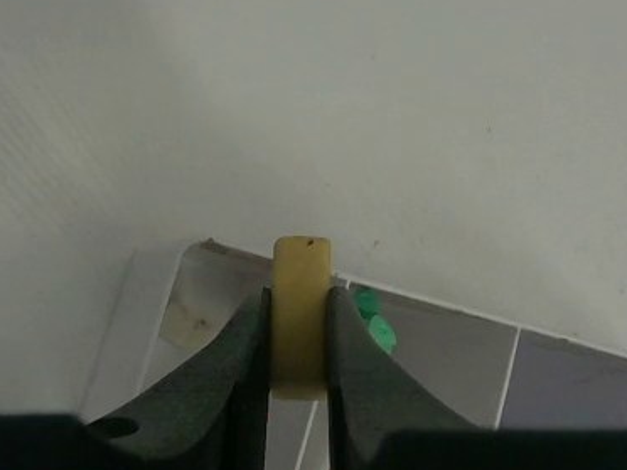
What's the distance to the point at [493, 327] from the camera position (centimeters)? Return JSON.

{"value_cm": 20.5}

How far away from the viewer does the white tray at [575, 386] sit (centimeters)? Return JSON.

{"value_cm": 22.4}

Nearer to camera: the point at [231, 219], or the point at [580, 420]? Return JSON.

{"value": "point at [580, 420]"}

If I'm looking through this camera, how far away is the point at [290, 61] (centimeters)? Return JSON.

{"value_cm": 29.6}

How far from the point at [290, 61] is the point at [233, 218] (centimeters)? Return JSON.

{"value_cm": 7.6}

Give the depth of the point at [127, 184] relative to the camera. In centimeters, please. Return JSON.

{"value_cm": 26.3}

